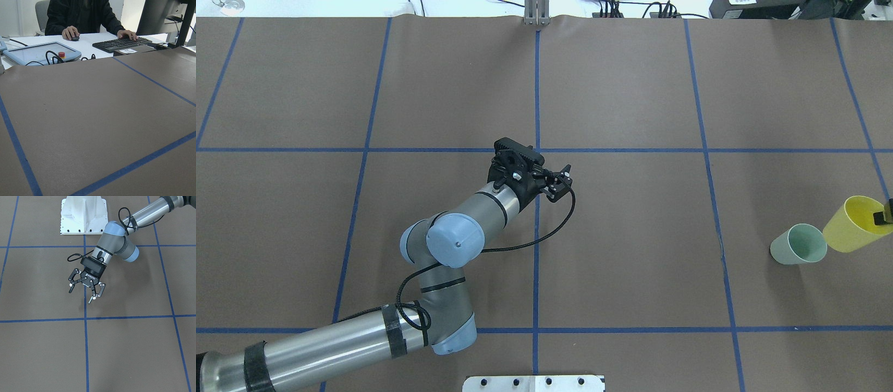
The range from the camera to the keyboard at 123,43 is 113.9 centimeters.
How much farther the mouse at 75,38 is than point 159,172 from the camera: 82.5 centimeters.
From the viewpoint of this photo, the person at 82,16 is 126.3 centimeters away.
